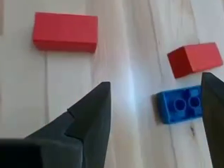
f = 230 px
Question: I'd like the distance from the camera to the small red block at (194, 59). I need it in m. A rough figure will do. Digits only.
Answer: 0.24

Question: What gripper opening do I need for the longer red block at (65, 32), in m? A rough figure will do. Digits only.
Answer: 0.04

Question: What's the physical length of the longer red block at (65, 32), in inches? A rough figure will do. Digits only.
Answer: 2

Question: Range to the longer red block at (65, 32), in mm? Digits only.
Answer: 216

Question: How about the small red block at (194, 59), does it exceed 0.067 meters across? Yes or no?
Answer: No.

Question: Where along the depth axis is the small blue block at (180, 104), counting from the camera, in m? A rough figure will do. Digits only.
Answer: 0.23

